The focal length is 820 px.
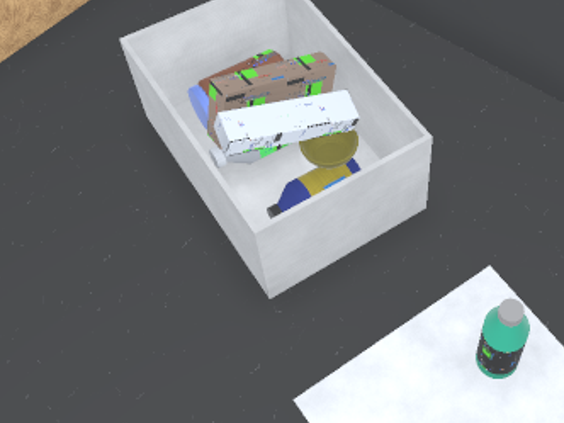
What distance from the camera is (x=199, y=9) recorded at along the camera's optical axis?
1204mm

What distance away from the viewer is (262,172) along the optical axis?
1244 millimetres

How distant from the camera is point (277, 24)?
1306 millimetres

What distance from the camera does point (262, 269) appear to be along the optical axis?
1065 mm

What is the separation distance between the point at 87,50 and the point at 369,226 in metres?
0.59

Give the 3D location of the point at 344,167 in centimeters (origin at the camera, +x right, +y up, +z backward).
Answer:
(8.7, 6.2, -115.6)

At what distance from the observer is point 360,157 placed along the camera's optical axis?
48.93 inches

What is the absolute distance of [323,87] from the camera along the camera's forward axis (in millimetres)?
1169

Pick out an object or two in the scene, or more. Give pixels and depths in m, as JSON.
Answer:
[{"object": "bottle", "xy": [501, 340], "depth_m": 0.950}, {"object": "box", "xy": [284, 121], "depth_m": 1.091}, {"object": "bowl", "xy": [330, 150], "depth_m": 1.171}]

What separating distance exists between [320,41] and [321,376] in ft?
1.60

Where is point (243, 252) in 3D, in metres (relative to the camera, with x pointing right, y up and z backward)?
(-0.048, -0.054, -1.132)

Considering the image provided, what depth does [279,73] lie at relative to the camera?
1122 millimetres

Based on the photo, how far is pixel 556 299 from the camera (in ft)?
3.56
